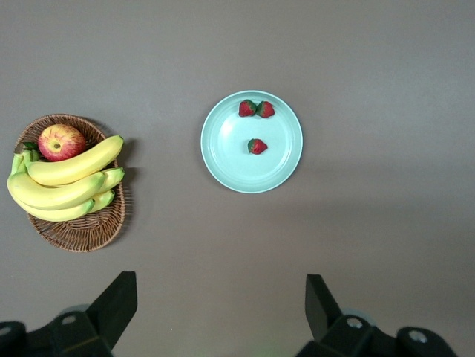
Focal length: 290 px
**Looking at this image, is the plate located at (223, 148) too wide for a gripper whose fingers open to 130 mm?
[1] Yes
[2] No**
1

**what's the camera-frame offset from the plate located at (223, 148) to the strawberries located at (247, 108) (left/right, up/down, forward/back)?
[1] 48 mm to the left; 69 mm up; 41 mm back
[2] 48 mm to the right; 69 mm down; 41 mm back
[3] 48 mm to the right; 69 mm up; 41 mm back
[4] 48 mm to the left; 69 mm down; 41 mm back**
3

